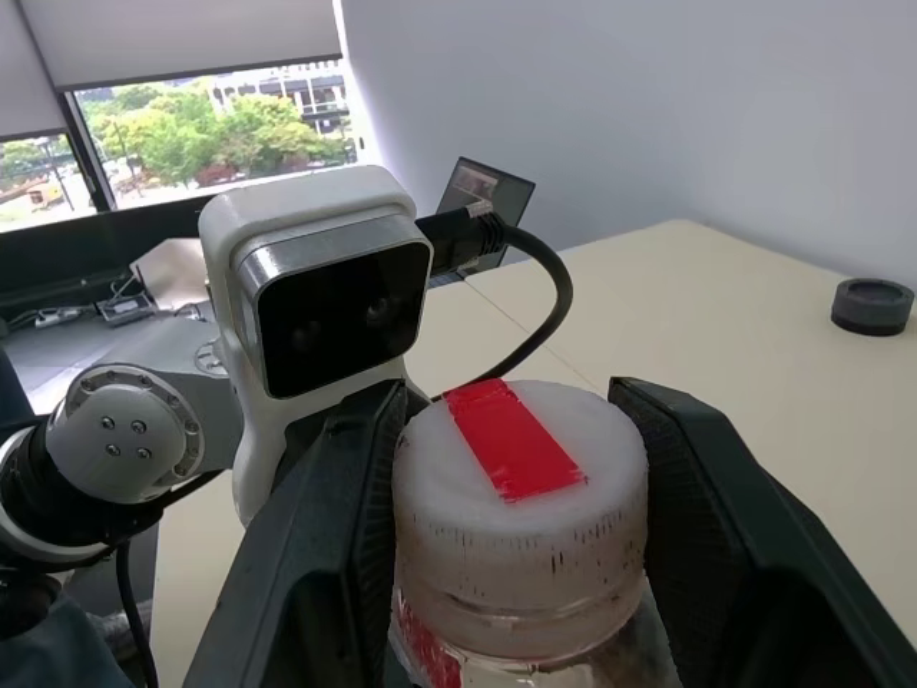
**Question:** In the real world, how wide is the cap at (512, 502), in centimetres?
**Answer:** about 3 centimetres

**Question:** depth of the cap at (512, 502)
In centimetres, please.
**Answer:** about 7 centimetres

